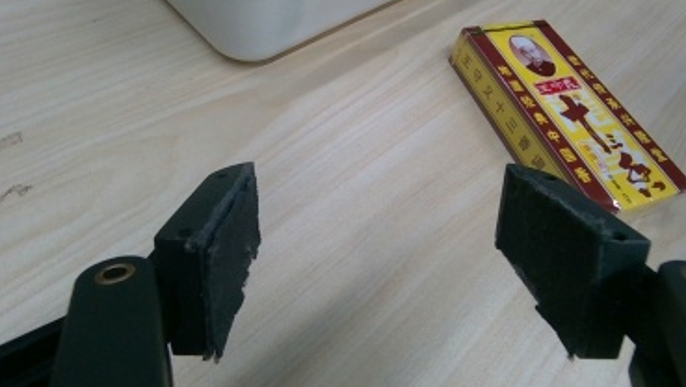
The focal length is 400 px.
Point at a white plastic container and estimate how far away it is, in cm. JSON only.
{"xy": [255, 19], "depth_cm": 18.0}
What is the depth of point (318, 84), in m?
0.212
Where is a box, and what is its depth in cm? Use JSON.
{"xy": [571, 134], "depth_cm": 18.6}
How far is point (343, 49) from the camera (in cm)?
23.0
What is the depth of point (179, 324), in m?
0.069
